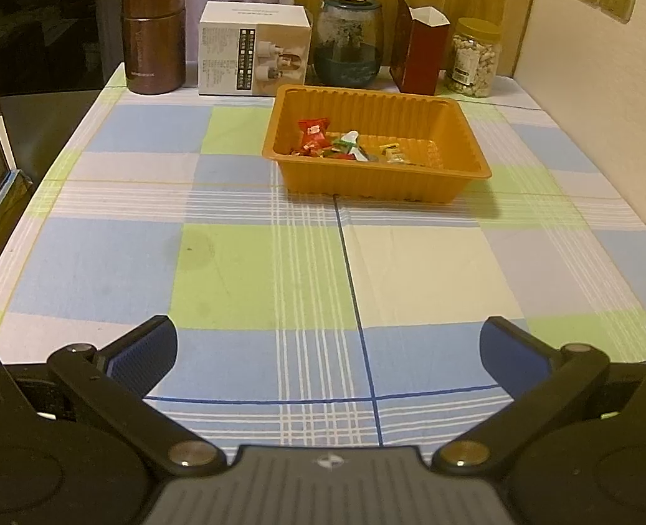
Prompt: Does point <194, 419> lie farther from the camera than the white box at <253, 50>? Answer yes or no.
Response: No.

Prompt: Can you tell me which is farther away, the nut jar at <475, 57> or the brown flask at <152, 33>?
Response: The nut jar.

Prompt: Range to the snacks at <341, 141> in centimeters?
Response: 62.0 centimeters.

Prompt: Which is the far one, the orange tray at <456, 179> or the red carton at <417, 52>?
Response: The red carton.

Prompt: Check whether point <463, 323> lies at a greater depth than point <337, 47>. Answer yes or no.
Response: No.

Prompt: Which is farther away in this picture, point <367, 277> or point <331, 134>?
Response: Point <331, 134>.

Prompt: Say how far the brown flask at <152, 33> is from the red carton at <417, 52>. [centimeters]
Response: 45.8 centimeters.

Prompt: From where the camera is, is point <385, 118> the more distant one compared to point <397, 434>? Answer yes or no.
Response: Yes.

